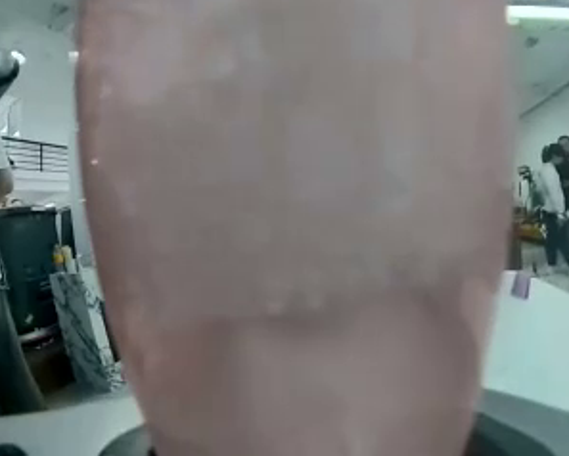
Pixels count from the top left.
The camera is separated from point (58,296) by 1.73 meters.
Point (91,389) lies at roughly 1.72 meters from the camera.
Taking depth into account, point (89,315) and point (91,389) are 0.60 meters apart.
In this photo, of point (68,282) and point (92,414), the more distant one is point (68,282).
In camera coordinates, point (550,27) has a depth of 1.98 meters.
Point (89,315) lies at roughly 1.65 meters from the camera.
The camera sees point (92,368) at a depth of 1.69 meters.
